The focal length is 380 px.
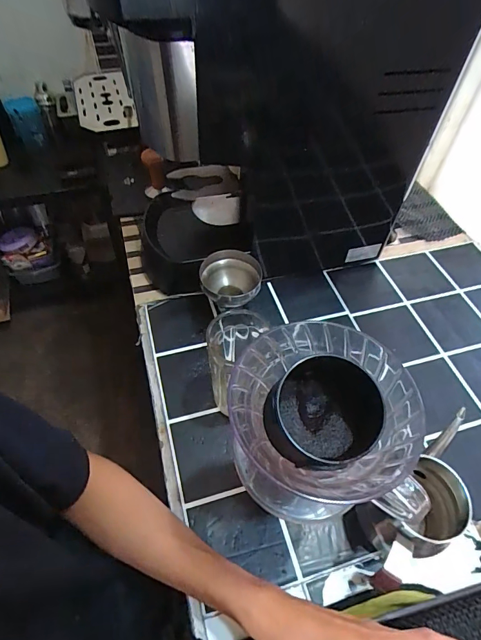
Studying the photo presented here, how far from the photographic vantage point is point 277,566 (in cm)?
38.8

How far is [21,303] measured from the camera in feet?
4.963

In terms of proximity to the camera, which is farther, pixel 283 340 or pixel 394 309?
pixel 394 309

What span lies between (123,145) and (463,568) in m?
0.883

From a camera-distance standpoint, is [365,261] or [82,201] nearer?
[365,261]

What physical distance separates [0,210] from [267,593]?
4.631ft

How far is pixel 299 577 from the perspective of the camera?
386 mm

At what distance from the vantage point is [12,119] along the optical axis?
47.11 inches

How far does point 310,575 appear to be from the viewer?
388 mm

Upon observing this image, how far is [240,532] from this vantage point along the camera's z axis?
0.406 meters

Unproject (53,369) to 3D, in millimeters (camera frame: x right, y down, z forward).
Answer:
(-789, 208, 1607)

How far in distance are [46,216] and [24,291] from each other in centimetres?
33.7

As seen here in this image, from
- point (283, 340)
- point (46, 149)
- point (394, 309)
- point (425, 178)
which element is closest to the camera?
point (283, 340)

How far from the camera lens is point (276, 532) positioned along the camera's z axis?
1.328 feet

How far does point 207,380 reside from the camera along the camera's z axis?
506 millimetres

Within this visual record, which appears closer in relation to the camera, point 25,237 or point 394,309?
point 394,309

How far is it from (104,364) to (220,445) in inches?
53.01

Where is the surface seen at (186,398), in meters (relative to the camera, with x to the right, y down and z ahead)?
(-0.070, 0.102, 0.491)

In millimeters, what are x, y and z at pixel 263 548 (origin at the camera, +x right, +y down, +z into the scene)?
(24, 238, 396)

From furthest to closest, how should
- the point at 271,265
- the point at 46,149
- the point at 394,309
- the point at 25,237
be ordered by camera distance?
1. the point at 25,237
2. the point at 46,149
3. the point at 271,265
4. the point at 394,309

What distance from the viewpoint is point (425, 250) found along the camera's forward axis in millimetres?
669

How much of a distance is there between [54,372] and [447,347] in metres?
1.526

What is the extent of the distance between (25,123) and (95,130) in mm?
654
